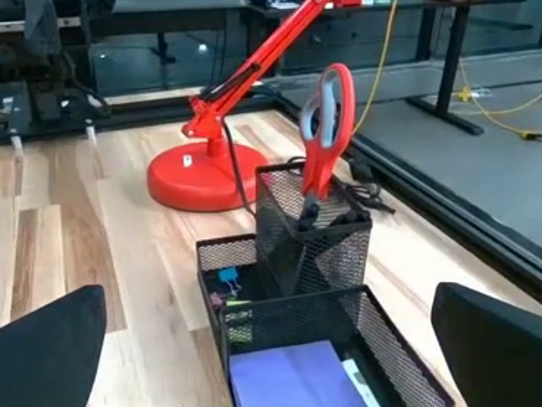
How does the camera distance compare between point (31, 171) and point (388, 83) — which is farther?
point (388, 83)

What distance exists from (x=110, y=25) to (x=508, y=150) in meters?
2.632

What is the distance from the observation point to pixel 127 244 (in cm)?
45.6

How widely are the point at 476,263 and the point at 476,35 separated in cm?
425.1

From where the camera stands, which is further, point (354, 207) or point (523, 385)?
point (354, 207)

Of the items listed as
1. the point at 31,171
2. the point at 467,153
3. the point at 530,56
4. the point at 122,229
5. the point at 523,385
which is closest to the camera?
the point at 523,385

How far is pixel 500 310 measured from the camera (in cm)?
9.0

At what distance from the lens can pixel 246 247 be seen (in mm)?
412

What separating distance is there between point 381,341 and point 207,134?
331 millimetres

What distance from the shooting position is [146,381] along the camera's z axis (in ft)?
1.023

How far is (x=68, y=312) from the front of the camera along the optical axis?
8.5 cm

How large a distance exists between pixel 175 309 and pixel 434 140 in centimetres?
291.8

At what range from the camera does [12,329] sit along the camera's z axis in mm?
76

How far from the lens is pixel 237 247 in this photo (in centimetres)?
40.9

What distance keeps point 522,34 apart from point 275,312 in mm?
4707

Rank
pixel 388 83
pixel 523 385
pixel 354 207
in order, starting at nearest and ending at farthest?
pixel 523 385 → pixel 354 207 → pixel 388 83

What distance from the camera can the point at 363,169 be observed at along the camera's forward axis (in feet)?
1.871

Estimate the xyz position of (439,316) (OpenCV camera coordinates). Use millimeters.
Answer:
(37, 25, 107)

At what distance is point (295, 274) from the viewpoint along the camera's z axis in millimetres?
324

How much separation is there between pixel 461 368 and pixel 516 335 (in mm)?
19

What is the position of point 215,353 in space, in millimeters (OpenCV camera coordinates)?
(-41, 108, 338)

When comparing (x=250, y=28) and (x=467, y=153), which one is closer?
(x=250, y=28)

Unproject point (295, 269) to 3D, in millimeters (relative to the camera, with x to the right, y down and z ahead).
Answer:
(16, 45, 322)
